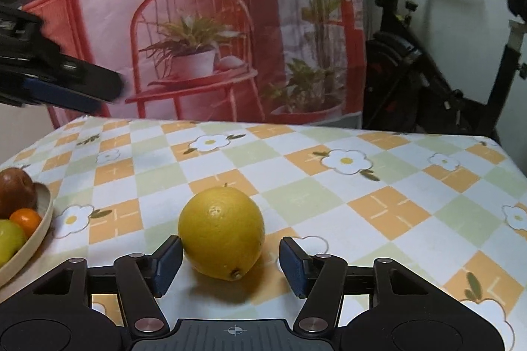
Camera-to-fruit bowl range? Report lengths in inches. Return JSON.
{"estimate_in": 10.4}
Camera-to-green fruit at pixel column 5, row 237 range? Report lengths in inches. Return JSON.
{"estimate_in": 6.9}
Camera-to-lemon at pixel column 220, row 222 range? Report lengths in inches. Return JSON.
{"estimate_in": 5.4}
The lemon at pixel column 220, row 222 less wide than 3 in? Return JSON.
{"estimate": true}
